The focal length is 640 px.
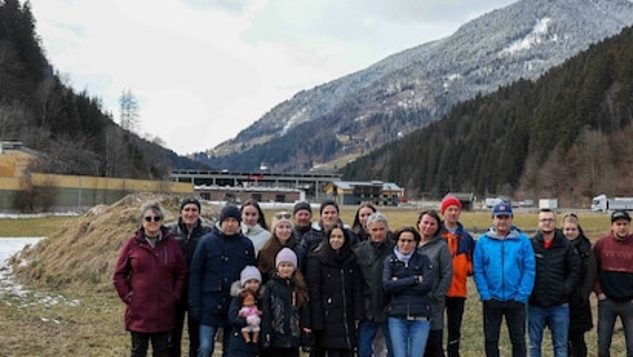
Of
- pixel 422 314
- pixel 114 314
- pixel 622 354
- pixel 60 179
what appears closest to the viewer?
pixel 422 314

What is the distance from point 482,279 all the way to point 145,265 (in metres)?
3.42

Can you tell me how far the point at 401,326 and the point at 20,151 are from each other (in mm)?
65257

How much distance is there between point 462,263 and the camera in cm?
698

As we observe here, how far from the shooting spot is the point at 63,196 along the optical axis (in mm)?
60136

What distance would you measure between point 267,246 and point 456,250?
211cm

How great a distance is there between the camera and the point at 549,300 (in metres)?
6.61

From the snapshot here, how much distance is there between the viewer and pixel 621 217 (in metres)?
6.70

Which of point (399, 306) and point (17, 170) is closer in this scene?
point (399, 306)

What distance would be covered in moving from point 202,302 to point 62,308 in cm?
683

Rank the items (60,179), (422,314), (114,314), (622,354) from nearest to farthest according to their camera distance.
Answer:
(422,314)
(622,354)
(114,314)
(60,179)

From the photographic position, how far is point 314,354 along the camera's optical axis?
655cm

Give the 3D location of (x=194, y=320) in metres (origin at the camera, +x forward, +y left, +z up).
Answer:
(6.63, 1.23, -1.45)

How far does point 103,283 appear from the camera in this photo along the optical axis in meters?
14.4

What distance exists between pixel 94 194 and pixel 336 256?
62398 millimetres

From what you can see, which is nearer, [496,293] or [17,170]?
[496,293]

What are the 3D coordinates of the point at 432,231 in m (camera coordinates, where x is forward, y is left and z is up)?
(6.54, -1.20, -0.55)

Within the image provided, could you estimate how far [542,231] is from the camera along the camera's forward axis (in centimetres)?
677

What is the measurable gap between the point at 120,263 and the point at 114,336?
155 inches

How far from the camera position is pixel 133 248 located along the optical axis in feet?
20.6

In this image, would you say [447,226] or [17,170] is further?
[17,170]

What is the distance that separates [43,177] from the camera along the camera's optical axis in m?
56.4

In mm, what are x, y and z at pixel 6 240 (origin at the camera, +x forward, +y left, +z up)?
(25311, 11806, -2373)
